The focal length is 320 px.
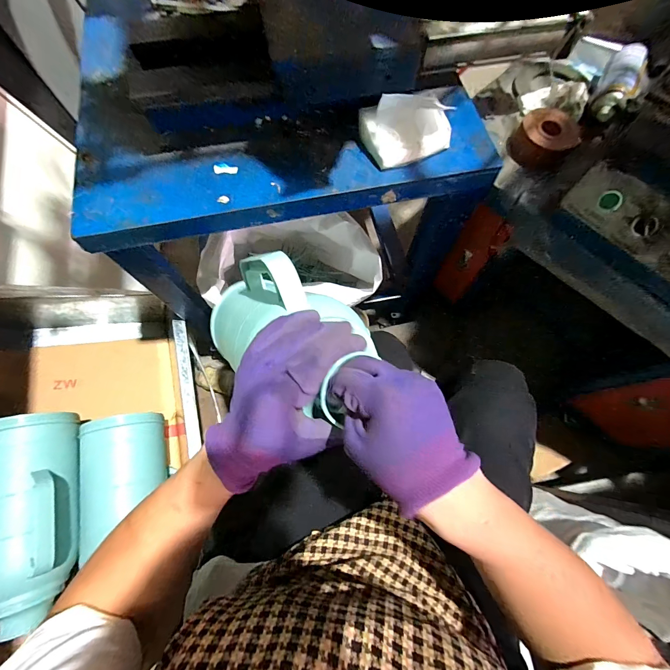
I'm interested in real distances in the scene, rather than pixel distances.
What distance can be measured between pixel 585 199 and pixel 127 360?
1.05 metres

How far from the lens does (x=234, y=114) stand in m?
0.49

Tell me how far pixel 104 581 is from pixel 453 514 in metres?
0.30

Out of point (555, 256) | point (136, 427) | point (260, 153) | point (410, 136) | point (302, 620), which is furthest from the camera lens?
point (136, 427)

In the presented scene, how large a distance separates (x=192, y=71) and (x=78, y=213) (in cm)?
25.8

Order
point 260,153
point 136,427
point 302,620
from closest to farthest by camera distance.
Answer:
1. point 302,620
2. point 260,153
3. point 136,427

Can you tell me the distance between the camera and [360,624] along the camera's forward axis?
0.23 m

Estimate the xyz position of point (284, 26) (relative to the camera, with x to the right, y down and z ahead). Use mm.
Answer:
(-69, -423, 437)

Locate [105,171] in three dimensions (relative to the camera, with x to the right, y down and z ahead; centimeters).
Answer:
(-34.7, -24.8, 48.3)

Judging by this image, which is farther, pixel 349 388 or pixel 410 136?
pixel 410 136

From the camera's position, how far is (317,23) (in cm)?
43.3

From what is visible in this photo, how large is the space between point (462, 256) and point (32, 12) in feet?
4.35

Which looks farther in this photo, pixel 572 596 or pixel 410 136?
pixel 410 136

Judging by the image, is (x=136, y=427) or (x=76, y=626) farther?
(x=136, y=427)

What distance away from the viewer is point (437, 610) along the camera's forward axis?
0.34 metres

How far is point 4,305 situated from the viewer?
2.526ft

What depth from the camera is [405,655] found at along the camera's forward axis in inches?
8.56

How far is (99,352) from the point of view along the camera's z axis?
824mm

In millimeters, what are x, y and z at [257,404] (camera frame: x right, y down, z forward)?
(-59, 52, 241)

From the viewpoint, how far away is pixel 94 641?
0.789 ft

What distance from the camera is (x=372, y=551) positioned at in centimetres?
37.1

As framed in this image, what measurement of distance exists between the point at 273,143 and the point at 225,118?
0.08 m

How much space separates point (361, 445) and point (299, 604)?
5.46 inches
